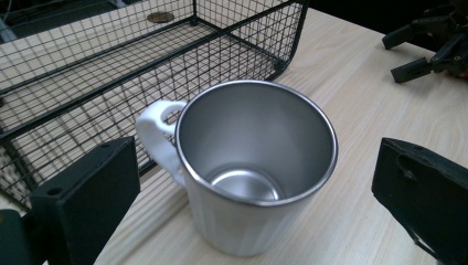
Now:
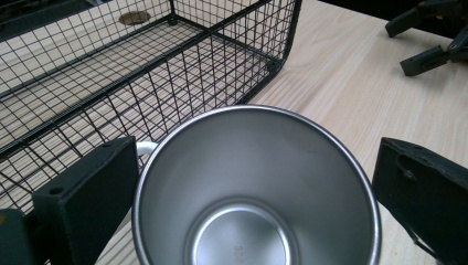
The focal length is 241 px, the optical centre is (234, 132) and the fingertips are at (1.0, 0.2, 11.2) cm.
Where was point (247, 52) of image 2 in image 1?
[256, 52]
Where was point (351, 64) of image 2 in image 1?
[348, 69]
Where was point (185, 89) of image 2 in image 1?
[200, 77]
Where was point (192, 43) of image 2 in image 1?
[206, 40]
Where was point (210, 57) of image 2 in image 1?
[222, 53]
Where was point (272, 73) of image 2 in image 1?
[277, 71]
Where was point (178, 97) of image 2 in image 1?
[191, 82]
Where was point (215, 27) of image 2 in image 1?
[229, 28]
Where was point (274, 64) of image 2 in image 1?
[279, 64]
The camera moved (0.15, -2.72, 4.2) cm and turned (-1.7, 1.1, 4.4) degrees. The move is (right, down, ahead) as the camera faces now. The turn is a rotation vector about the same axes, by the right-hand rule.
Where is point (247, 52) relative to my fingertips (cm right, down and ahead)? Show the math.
Match in image 1: (256, 52)
Lens distortion: small
Without the rotation = (256, 52) rotated by (1.7, -1.1, -4.4) degrees = (245, 43)
Shift in y = 43 - 52 = -9 px, too small to triangulate
Depth by eye ~ 31.7 cm
Right of the camera = (x - centre x) * depth / focal length = (247 - 234) * 31.7 / 241 = 1.7 cm
Down from the camera = (y - centre y) * depth / focal length = (52 - 132) * 31.7 / 241 = -10.5 cm
From the fingertips = (right, down, depth) - fingertips = (1.7, -10.5, 31.7) - (1.0, 0.2, 11.2) = (0.7, -10.7, 20.5) cm
Between the fingers? no
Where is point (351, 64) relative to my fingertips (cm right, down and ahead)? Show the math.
Match in image 1: (348, 69)
Lens distortion: small
Without the rotation = (348, 69) rotated by (1.7, -1.1, -4.4) degrees = (338, 53)
Shift in x = 338 - 351 = -13 px
Pixels from centre = 338 - 234 = 104 px
Depth = (focal length * move right - pixels from centre * move ahead) / shift = (241 * 0.15 - 104 * 4.2) / (-13) = (36.15 - 436.8) / (-13) = -400.65 / (-13) = 30.8 cm
Right of the camera ~ 15.2 cm
Down from the camera ~ -8.8 cm
From the fingertips = (right, down, depth) - fingertips = (15.2, -8.8, 30.8) - (1.0, 0.2, 11.2) = (14.2, -9.0, 19.6) cm
Between the fingers? no
